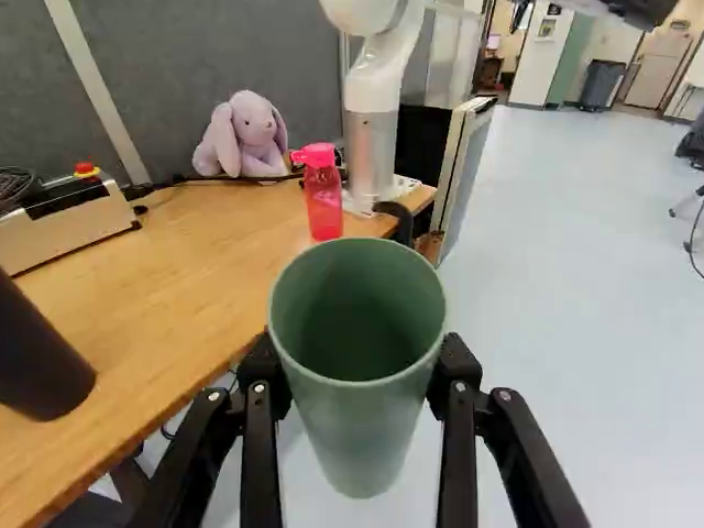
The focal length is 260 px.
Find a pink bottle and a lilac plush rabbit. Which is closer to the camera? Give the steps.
Pink bottle: at (321, 197), depth ≈ 46.3 cm
Lilac plush rabbit: at (244, 134), depth ≈ 63.1 cm
Comparison: 46.3 < 63.1
Answer: pink bottle
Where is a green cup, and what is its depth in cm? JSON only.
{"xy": [358, 364], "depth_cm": 19.3}
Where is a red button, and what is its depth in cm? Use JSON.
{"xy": [85, 168], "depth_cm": 49.5}
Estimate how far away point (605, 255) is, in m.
1.627
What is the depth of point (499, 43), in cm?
585.2
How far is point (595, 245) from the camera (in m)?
1.710
